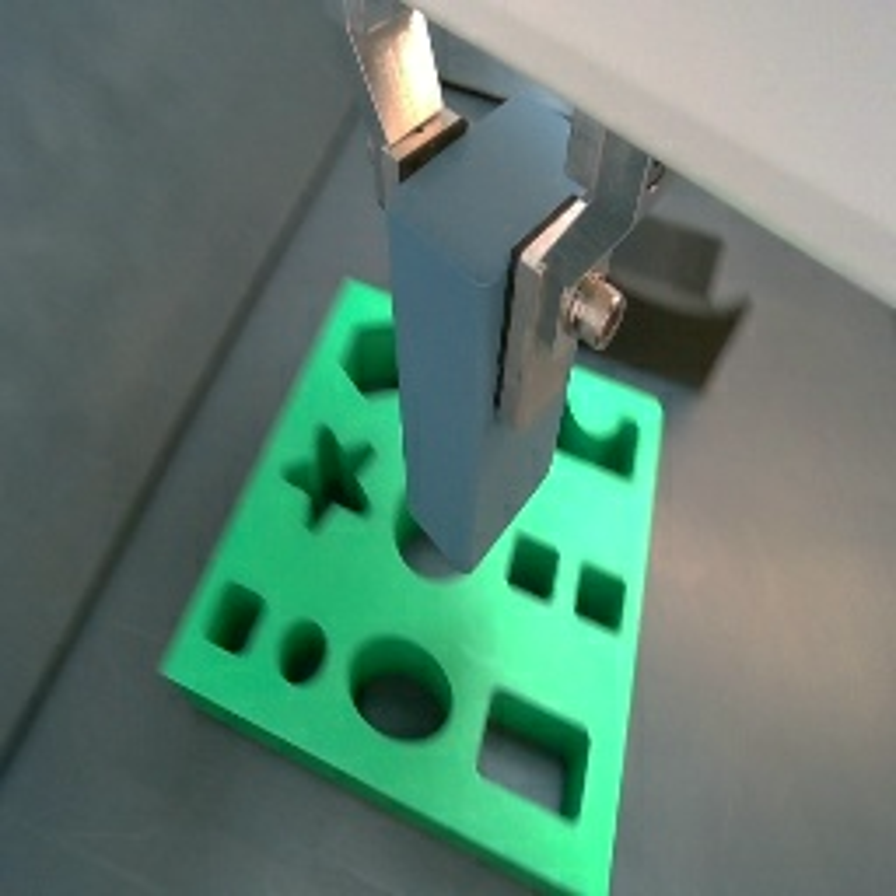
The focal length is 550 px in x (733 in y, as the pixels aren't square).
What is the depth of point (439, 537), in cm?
19.1
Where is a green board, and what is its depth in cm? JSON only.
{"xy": [316, 628], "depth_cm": 29.5}
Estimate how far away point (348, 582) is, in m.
0.30
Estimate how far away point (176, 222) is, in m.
0.40
